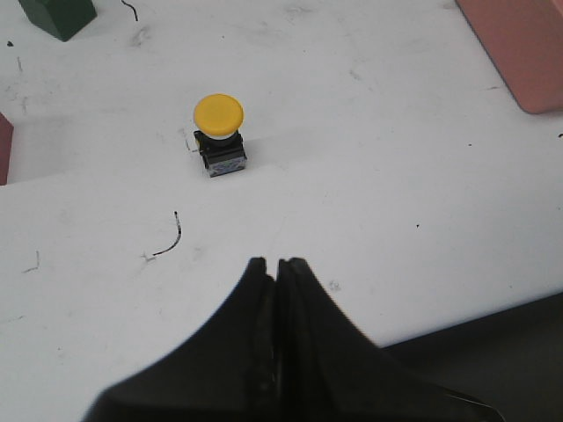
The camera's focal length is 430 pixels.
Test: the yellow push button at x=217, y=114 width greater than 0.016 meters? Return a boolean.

true

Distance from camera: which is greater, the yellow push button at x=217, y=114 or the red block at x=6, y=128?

Probably the red block.

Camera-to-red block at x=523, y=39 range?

That's 0.412 meters.

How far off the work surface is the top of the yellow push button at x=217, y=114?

It reaches 0.075 meters.

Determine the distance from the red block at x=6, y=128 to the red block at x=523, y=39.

Just about 0.479 meters.

